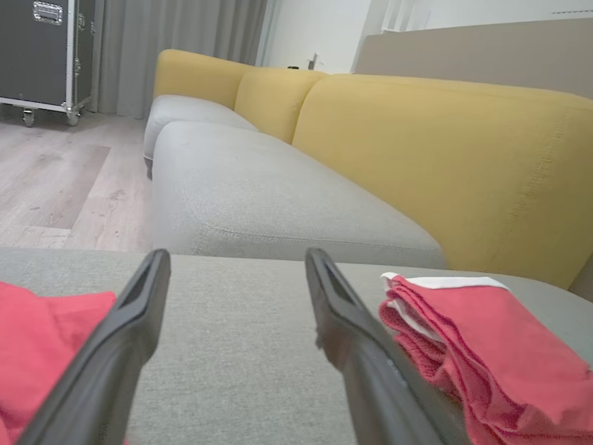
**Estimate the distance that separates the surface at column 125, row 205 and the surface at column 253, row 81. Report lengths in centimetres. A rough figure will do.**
136 cm.

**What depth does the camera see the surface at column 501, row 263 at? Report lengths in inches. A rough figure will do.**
30 in.

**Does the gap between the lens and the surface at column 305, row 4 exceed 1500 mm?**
Yes.

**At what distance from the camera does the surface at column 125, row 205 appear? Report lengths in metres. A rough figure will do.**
1.30 m.

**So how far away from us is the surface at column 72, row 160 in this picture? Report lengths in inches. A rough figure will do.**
64 in.

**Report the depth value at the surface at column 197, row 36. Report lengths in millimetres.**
3136 mm.

